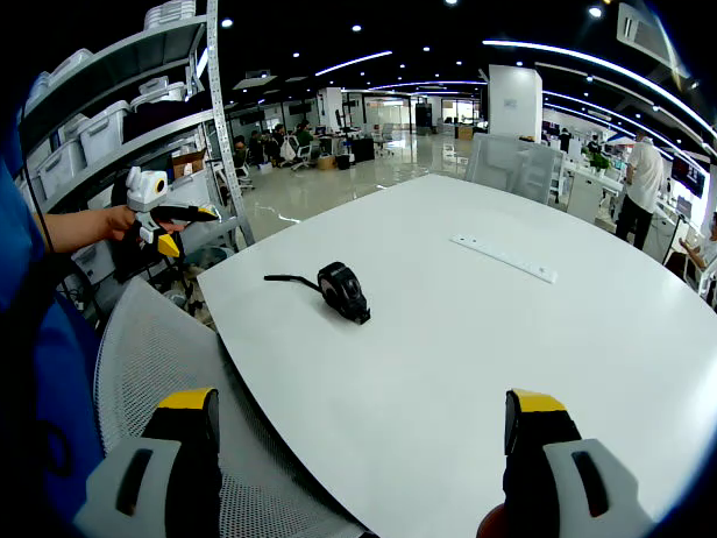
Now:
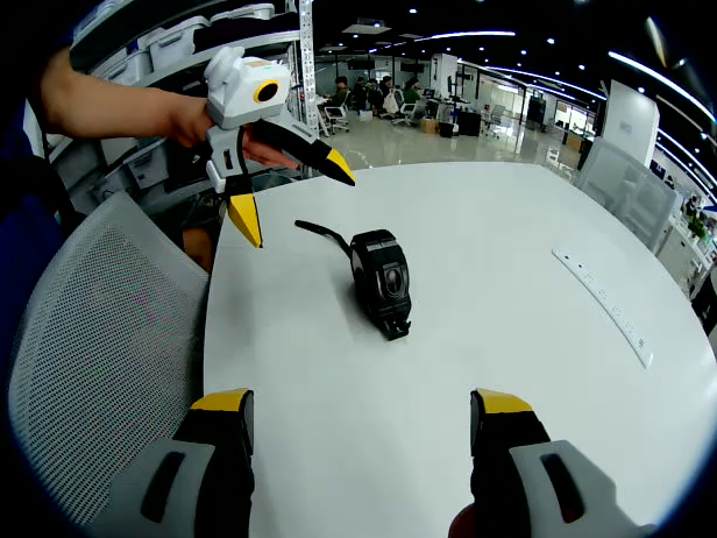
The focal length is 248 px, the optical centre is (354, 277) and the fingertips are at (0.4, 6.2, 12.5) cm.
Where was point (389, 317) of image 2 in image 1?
[356, 310]
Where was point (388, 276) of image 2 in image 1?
[349, 285]
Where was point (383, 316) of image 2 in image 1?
[353, 311]
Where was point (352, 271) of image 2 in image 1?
[321, 294]
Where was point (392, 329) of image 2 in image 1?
[360, 317]
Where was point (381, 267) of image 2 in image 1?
[343, 281]
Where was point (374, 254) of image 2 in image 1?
[336, 276]
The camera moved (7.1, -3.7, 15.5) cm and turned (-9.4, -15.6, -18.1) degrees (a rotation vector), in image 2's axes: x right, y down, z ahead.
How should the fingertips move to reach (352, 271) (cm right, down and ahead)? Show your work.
Match in image 1: (321, 294)
Lens distortion: small
Corrected for the turn = (321, 294) rotated by (9.4, 15.6, 18.1) degrees = (391, 253)
Parallax in x = 391 − 352 = 39 px
Pixels from centre = 391 − 354 = 37 px
Depth = (focal length × move right − pixels from centre × move ahead) ÷ parallax = (248 × 7.1 − 37 × 15.5) ÷ 39 = (1760.8 − 573.5) ÷ 39 = 1187.3 ÷ 39 = 30.4 cm
Right of the camera = (x − centre x) × depth ÷ focal length = (352 − 354) × 30.4 ÷ 248 = -0.2 cm
Down from the camera = (y − centre y) × depth ÷ focal length = (271 − 277) × 30.4 ÷ 248 = -0.7 cm
Offset = (right, down, depth) − fingertips = (-0.2, -0.7, 30.4) − (0.4, 6.2, 12.5) = (-0.6, -6.9, 17.9) cm
If I closed now, would that point be between the fingertips? no
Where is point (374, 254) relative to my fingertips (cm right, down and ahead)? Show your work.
Match in image 1: (336, 276)
Lens distortion: small
Corrected for the turn = (336, 276) rotated by (9.4, 15.6, 18.1) degrees = (411, 240)
Parallax in x = 411 − 374 = 37 px
Pixels from centre = 411 − 354 = 57 px
Depth = (focal length × move right − pixels from centre × move ahead) ÷ parallax = (248 × 7.1 − 57 × 15.5) ÷ 37 = (1760.8 − 883.5) ÷ 37 = 877.3 ÷ 37 = 23.7 cm
Right of the camera = (x − centre x) × depth ÷ focal length = (374 − 354) × 23.7 ÷ 248 = 1.9 cm
Down from the camera = (y − centre y) × depth ÷ focal length = (254 − 277) × 23.7 ÷ 248 = -2.2 cm
Offset = (right, down, depth) − fingertips = (1.9, -2.2, 23.7) − (0.4, 6.2, 12.5) = (1.5, -8.4, 11.2) cm
If I closed now, would that point be between the fingertips? no
